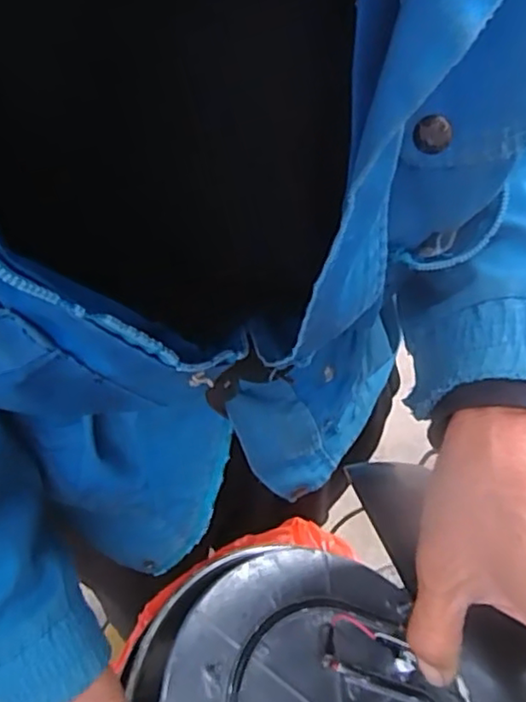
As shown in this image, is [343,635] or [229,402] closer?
[229,402]

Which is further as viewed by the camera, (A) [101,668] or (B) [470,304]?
(A) [101,668]

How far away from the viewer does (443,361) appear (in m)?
0.31

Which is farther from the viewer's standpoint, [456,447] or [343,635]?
[343,635]

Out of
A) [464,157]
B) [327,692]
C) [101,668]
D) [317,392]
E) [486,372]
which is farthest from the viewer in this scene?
[327,692]

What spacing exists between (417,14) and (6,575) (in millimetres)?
345

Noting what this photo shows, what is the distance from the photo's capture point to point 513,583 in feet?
0.84

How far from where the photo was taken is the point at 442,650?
0.27 m

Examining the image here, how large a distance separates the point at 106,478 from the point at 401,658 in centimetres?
28.5

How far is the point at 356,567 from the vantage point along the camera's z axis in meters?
0.56

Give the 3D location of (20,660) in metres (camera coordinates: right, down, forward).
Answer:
(-0.136, 0.174, 0.349)

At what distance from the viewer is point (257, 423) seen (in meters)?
0.41

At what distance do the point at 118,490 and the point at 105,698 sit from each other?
12.4 centimetres

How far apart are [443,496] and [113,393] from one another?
0.516 feet

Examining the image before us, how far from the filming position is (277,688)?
1.503ft

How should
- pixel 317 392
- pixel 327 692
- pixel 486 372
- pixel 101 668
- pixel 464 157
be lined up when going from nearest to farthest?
1. pixel 464 157
2. pixel 486 372
3. pixel 101 668
4. pixel 317 392
5. pixel 327 692

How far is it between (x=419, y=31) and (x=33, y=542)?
347mm

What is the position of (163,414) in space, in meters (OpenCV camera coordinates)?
(-0.063, 0.041, 0.397)

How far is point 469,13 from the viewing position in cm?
14.0

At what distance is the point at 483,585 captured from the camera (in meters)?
0.27

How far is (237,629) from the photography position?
0.47m

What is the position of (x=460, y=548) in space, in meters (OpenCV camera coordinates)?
(0.085, 0.085, 0.270)
